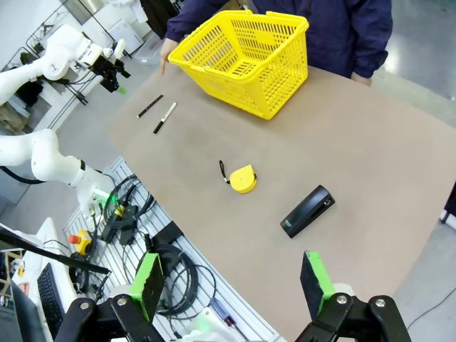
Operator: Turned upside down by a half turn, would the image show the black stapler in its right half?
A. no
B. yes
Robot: A
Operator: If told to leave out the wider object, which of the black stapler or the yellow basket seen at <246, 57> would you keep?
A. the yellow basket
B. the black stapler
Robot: B
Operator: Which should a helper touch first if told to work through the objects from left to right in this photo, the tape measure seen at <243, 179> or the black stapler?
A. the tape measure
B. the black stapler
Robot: A
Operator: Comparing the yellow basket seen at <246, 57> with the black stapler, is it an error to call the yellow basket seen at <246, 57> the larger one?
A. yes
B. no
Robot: B
